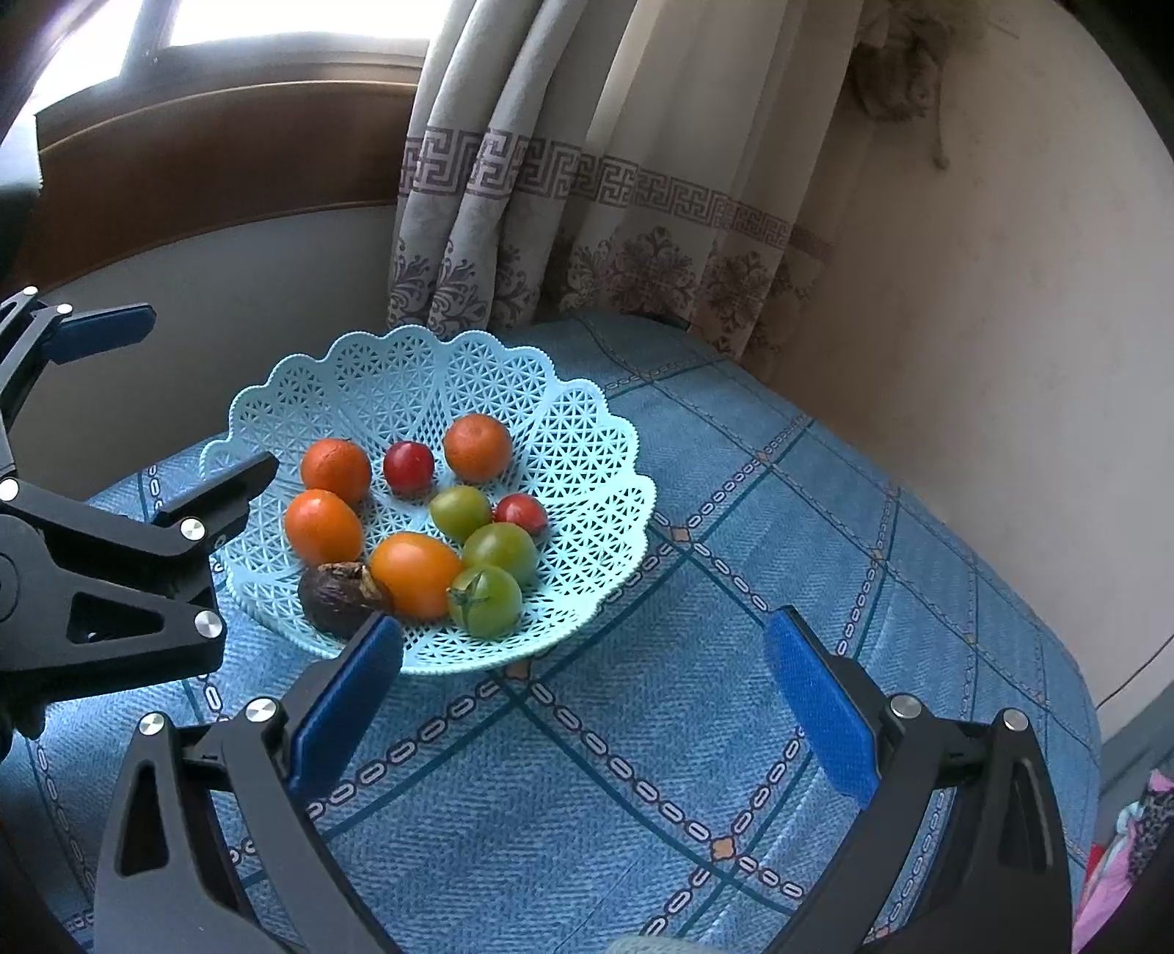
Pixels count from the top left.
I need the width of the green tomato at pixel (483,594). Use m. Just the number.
0.029
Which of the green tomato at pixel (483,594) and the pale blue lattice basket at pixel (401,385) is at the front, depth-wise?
green tomato
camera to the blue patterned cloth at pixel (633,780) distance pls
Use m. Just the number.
0.162
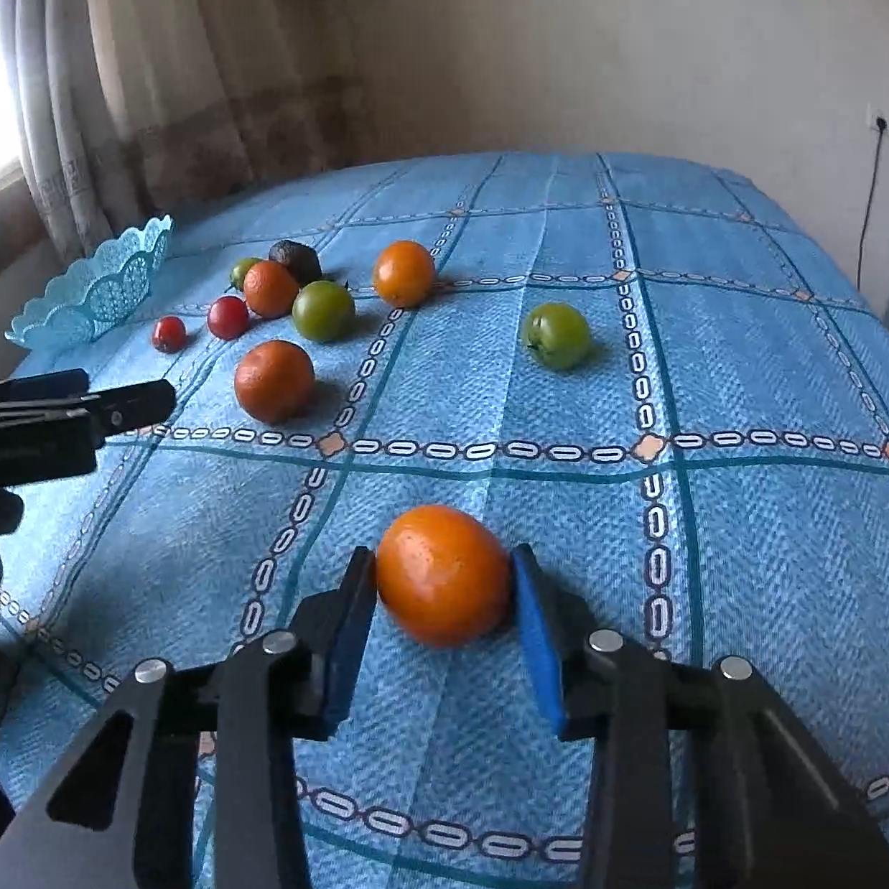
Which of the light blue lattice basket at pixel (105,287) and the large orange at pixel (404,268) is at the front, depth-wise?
large orange
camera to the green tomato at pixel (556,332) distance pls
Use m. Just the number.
0.172
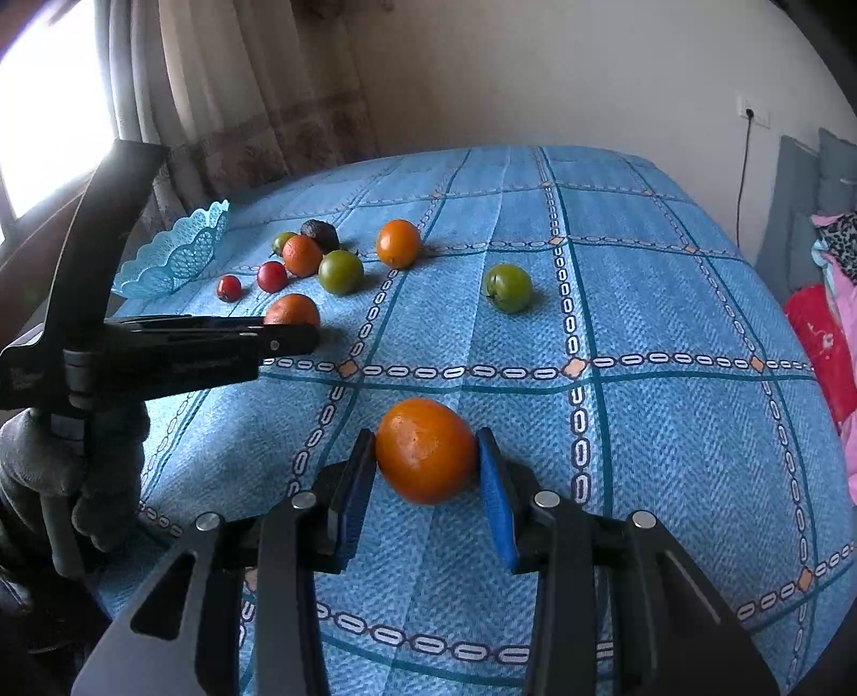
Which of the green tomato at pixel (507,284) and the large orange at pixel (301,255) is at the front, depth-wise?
green tomato
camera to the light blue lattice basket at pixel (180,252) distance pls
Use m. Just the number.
0.285
